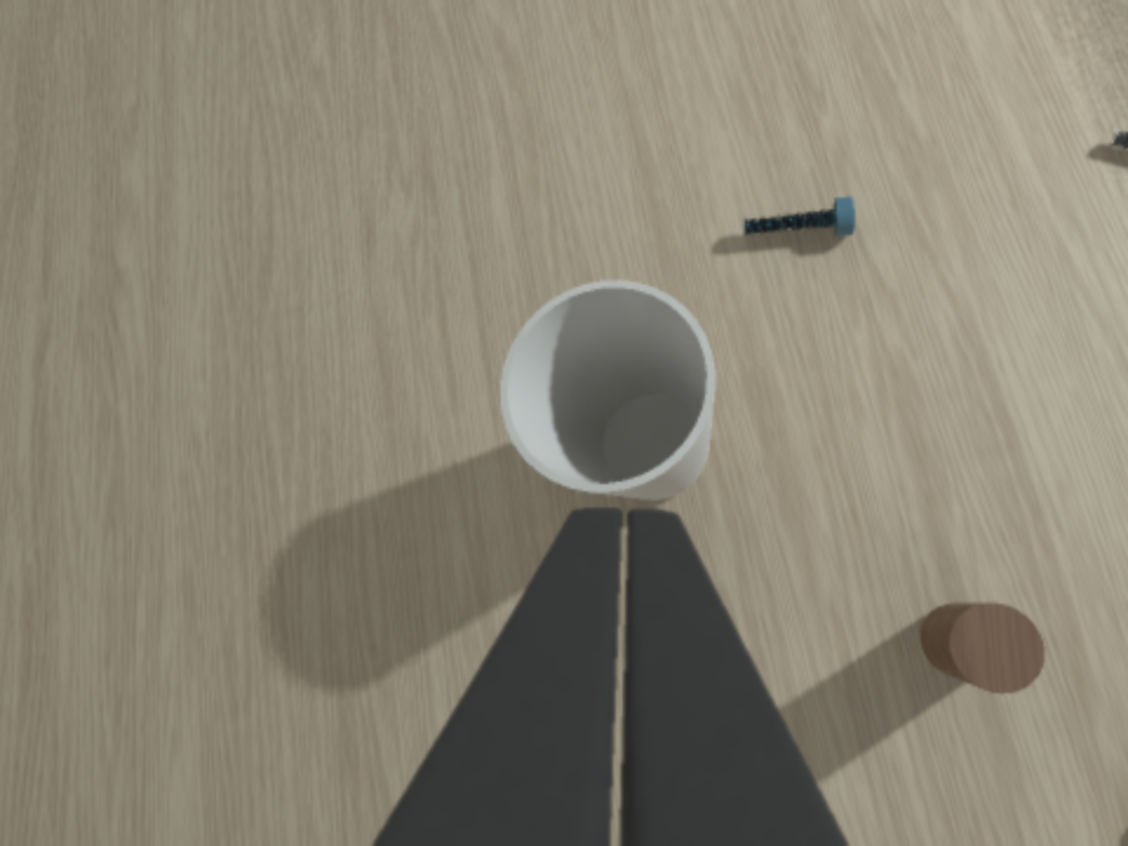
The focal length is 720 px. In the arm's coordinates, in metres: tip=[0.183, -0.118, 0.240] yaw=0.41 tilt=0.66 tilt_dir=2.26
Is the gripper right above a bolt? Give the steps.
Bolt: pixel (809, 219)
Spot straight below the gripper: (737, 583)
Gap right in the picture ≈ 0.037 m
Gap up in the picture ≈ 0.179 m
Picture right, in the arm's axes = (cos(yaw), sin(yaw)) = (cos(0.41), sin(0.41)) = (0.917, 0.399)
Picture up, in the arm's axes = (-sin(yaw), cos(yaw)) = (-0.399, 0.917)
Move = gap right × picture right + gap up × picture up = 0.037 × (0.917, 0.399) + 0.179 × (-0.399, 0.917) = (-0.037, 0.179) m
Goal = tip + move = (0.183, -0.118) + (-0.037, 0.179) = (0.146, 0.061) m
Distance to move = √((-0.037)² + 0.179²) = 0.183 m
Lined up (within 0.02 m)? 0.183 ≥ 0.02, so no
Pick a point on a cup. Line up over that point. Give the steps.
Cup: pixel (612, 391)
Spot straight below the gripper: (737, 583)
Gap right in the picture ≈ -0.059 m
Gap up in the picture ≈ 0.089 m
Picture right, in the arm's axes = (cos(yaw), sin(yaw)) = (cos(0.41), sin(0.41)) = (0.917, 0.399)
Picture up, in the arm's axes = (-sin(yaw), cos(yaw)) = (-0.399, 0.917)
Move = gap right × picture right + gap up × picture up = -0.059 × (0.917, 0.399) + 0.089 × (-0.399, 0.917) = (-0.090, 0.058) m
Goal = tip + move = (0.183, -0.118) + (-0.090, 0.058) = (0.093, -0.060) m
Distance to move = √((-0.090)² + 0.058²) = 0.107 m
Lined up already (within 0.02 m)? 0.107 ≥ 0.02, so no
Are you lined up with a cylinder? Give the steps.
Cylinder: pixel (983, 645)
Spot straight below the gripper: (737, 583)
Gap right in the picture ≈ 0.091 m
Gap up in the picture ≈ -0.022 m
Picture right, in the arm's axes = (cos(yaw), sin(yaw)) = (cos(0.41), sin(0.41)) = (0.917, 0.399)
Picture up, in the arm's axes = (-sin(yaw), cos(yaw)) = (-0.399, 0.917)
Move = gap right × picture right + gap up × picture up = 0.091 × (0.917, 0.399) + (-0.022) × (-0.399, 0.917) = (0.092, 0.016) m
Goal = tip + move = (0.183, -0.118) + (0.092, 0.016) = (0.275, -0.102) m
Distance to move = √(0.092² + 0.016²) = 0.093 m
Lined up (within 0.02 m)? 0.093 ≥ 0.02, so no
